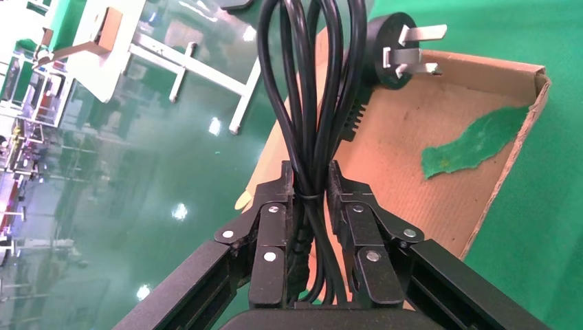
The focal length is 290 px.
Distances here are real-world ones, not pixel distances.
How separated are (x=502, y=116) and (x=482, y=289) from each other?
22.9cm

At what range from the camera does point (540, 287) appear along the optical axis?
22.8cm

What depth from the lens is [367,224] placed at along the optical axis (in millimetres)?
107

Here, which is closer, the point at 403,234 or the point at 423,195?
the point at 403,234

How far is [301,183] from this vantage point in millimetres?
144

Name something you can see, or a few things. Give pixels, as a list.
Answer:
- power cord (311, 90)

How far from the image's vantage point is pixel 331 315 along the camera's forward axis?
69mm

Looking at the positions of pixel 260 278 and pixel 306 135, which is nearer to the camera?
pixel 260 278

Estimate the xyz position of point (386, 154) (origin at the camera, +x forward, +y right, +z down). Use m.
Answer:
(0.322, 0.108, -0.011)

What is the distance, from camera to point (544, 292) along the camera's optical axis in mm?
225

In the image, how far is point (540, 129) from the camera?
0.242 meters

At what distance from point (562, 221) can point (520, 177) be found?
4.0 centimetres

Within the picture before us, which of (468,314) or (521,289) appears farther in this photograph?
(521,289)

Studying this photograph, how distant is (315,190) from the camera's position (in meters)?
0.146

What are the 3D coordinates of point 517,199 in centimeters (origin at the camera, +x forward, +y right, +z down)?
(24.4, 18.7, 2.8)

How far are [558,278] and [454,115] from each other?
5.82 inches

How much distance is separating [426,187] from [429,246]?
20.8 cm

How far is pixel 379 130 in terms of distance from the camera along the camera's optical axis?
13.08 inches
